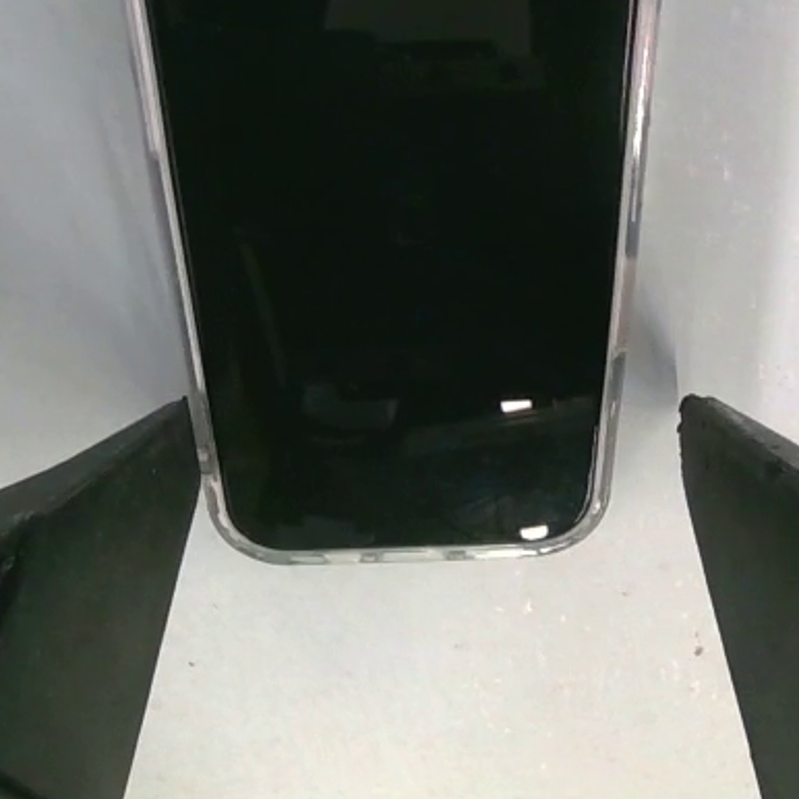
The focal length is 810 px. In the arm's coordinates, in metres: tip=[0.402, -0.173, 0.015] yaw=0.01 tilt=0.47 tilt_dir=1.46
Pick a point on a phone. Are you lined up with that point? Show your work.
Phone: pixel (392, 13)
Spot straight below the gripper: (438, 415)
Error right in the picture ≈ -0.006 m
Error up in the picture ≈ 0.070 m
Picture right, in the arm's axes = (cos(yaw), sin(yaw)) = (cos(0.01), sin(0.01)) = (1.000, 0.010)
Picture up, in the arm's axes = (-sin(yaw), cos(yaw)) = (-0.010, 1.000)
Move = error right · picture right + error up · picture up = -0.006 · (1.000, 0.010) + 0.070 · (-0.010, 1.000) = (-0.007, 0.070) m
Goal = tip + move = (0.402, -0.173) + (-0.007, 0.070) = (0.395, -0.103) m
Distance to move = √((-0.007)² + 0.070²) = 0.070 m
Lined up (within 0.02 m)? 0.070 ≥ 0.02, so no
